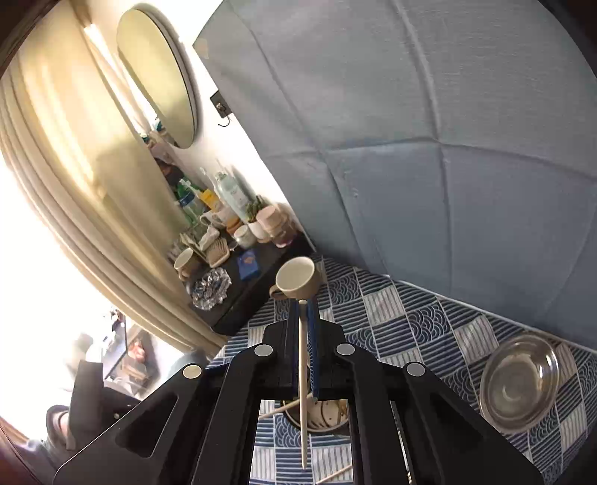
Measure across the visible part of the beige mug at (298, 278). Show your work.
True size ≈ 10.9 cm
Endpoints: (275, 278), (321, 278)
Size in the image = 321 - 275 = 46 px
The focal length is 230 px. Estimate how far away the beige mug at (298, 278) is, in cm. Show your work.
Distance from the camera = focal length × true size / size in the image = 230 × 10.9 / 46 = 54.5 cm
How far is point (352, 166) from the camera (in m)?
0.320
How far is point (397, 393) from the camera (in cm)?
6.2
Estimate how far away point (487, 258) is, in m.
0.241
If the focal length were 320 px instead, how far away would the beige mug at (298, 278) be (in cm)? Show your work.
Distance from the camera = focal length × true size / size in the image = 320 × 10.9 / 46 = 75.8 cm
